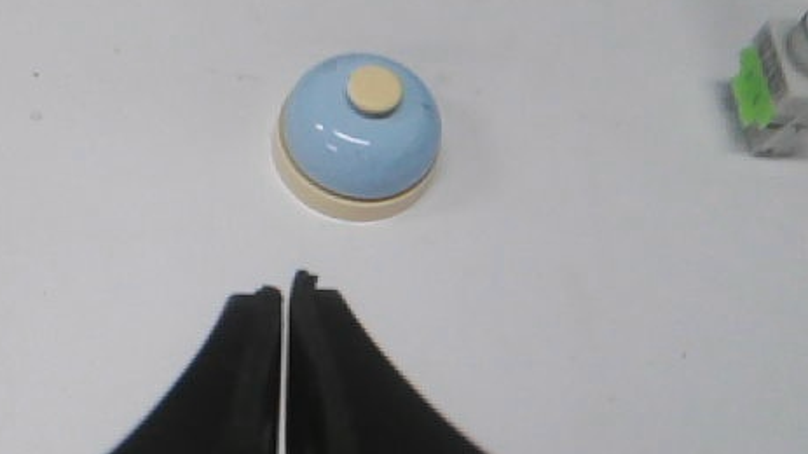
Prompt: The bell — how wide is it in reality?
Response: approx. 60 millimeters

